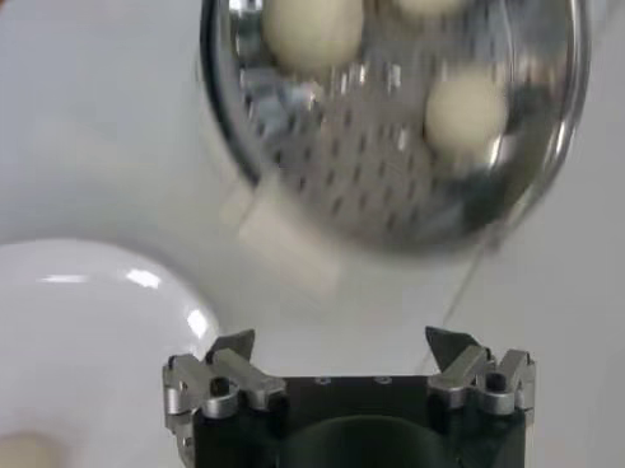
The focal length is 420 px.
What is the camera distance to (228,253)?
466mm

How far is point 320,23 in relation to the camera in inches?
10.85

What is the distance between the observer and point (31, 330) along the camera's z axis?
1.310 feet

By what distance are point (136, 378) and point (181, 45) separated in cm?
34.5

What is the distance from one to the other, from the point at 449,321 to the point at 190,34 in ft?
1.547

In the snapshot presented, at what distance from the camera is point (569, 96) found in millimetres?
336

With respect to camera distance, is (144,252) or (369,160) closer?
(369,160)

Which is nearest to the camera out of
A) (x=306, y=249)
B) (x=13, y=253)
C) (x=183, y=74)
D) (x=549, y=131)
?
(x=306, y=249)

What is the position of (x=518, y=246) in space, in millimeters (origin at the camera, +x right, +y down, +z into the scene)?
(275, 16, 549)

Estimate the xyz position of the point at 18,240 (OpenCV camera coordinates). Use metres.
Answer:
(-0.273, 0.007, 0.394)

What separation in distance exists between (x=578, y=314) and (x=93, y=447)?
1.735ft

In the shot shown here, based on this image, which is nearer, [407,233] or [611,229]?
[407,233]

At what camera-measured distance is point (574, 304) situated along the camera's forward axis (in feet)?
1.467

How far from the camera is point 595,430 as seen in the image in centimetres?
37.0

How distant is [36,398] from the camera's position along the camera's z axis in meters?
0.409

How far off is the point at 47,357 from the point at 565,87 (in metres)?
0.529

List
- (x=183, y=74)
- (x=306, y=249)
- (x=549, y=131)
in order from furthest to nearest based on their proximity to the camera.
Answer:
(x=183, y=74), (x=549, y=131), (x=306, y=249)

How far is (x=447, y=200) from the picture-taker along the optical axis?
0.375 m

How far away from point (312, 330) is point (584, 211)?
1.189 feet

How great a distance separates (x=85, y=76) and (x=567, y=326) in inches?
21.61

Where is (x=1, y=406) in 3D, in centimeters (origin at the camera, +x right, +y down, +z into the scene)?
(-29.4, 16.3, 39.8)

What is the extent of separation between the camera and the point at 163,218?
43.8 cm

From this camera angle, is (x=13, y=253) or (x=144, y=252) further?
(x=144, y=252)
